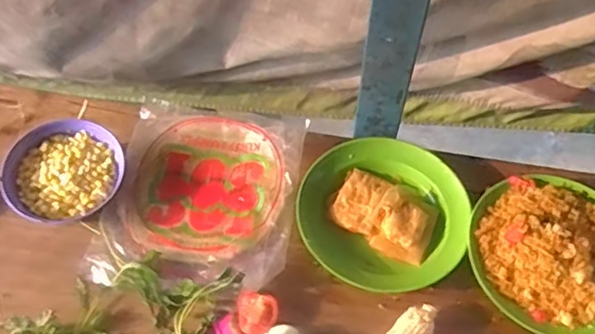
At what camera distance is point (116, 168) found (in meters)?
0.784

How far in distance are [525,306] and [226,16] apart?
1.908 feet

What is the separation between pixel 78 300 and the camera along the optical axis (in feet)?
2.388

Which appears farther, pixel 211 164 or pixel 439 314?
pixel 211 164

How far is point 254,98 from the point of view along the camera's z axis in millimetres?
1137

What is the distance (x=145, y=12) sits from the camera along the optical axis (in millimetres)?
892

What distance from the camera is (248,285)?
72.6 cm

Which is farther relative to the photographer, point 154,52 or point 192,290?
point 154,52

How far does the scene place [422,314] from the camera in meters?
0.697

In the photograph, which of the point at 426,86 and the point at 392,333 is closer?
the point at 392,333

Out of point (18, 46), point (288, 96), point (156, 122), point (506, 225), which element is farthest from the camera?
point (288, 96)

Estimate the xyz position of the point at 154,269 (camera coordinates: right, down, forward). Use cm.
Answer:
(-17.3, 12.4, 73.3)

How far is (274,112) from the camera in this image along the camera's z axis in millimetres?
1133

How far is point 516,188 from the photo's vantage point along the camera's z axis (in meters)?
0.802

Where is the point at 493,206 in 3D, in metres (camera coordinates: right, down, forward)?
(0.257, 0.051, 0.790)

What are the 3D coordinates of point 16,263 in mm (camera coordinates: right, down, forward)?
(-350, 120, 752)

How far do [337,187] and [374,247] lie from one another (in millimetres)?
95

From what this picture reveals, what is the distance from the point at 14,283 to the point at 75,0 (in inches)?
15.64

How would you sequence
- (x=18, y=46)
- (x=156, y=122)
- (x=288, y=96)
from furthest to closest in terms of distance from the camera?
(x=288, y=96) → (x=18, y=46) → (x=156, y=122)

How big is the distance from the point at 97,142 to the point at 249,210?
0.223 meters

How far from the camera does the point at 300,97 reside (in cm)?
112.2

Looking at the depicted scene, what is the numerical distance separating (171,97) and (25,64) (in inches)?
10.49

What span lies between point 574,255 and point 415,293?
0.196 metres
